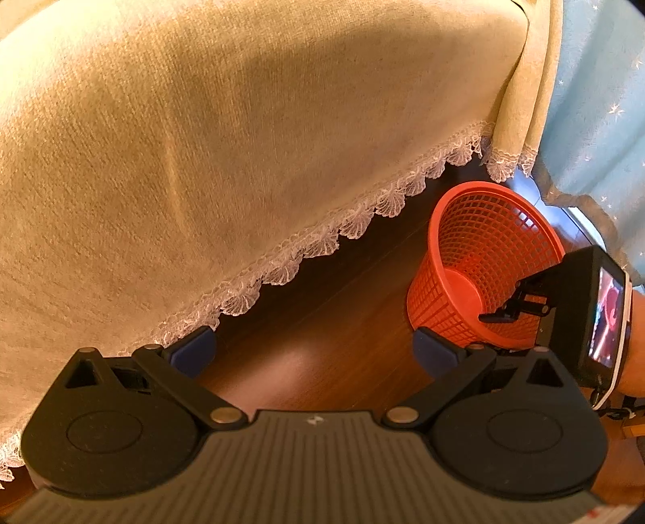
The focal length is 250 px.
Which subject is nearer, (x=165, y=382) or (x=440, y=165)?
(x=165, y=382)

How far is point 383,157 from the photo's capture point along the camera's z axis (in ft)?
0.777

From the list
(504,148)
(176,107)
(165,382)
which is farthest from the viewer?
(504,148)

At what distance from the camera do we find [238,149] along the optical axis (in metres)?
0.140

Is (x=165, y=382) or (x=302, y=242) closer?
(x=165, y=382)

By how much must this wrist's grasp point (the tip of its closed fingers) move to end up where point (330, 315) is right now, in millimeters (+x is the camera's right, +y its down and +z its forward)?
(17, 35, 214)

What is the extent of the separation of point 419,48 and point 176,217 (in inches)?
8.36

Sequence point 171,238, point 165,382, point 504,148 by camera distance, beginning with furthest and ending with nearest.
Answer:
point 504,148 > point 171,238 > point 165,382

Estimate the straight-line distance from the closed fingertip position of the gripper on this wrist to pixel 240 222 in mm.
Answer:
108

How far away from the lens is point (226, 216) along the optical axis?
7.01 inches

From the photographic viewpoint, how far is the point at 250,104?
12.0cm

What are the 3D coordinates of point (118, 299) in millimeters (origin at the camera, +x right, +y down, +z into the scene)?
(-158, 29, 163)

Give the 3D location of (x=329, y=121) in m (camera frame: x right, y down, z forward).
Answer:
(0.008, -0.098, 0.163)

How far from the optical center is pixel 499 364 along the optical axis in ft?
0.246

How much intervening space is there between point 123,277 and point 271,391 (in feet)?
0.736

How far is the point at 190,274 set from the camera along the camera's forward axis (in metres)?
0.200

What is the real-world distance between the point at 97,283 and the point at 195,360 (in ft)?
0.370

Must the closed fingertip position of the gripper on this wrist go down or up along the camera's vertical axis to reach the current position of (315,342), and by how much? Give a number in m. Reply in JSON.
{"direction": "down", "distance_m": 0.067}

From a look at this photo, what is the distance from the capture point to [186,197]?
14.3 cm

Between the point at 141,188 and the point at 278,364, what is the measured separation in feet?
0.862

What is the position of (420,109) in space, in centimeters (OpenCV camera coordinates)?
(9.7, -14.5, 20.3)

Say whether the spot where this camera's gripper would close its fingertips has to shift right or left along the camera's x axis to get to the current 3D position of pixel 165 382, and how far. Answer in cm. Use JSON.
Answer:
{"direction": "left", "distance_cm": 4.7}

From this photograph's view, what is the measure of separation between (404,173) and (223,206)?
224 mm

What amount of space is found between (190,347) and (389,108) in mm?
215

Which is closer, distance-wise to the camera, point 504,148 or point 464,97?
point 464,97

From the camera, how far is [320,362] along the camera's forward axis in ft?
1.046

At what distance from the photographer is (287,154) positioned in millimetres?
168
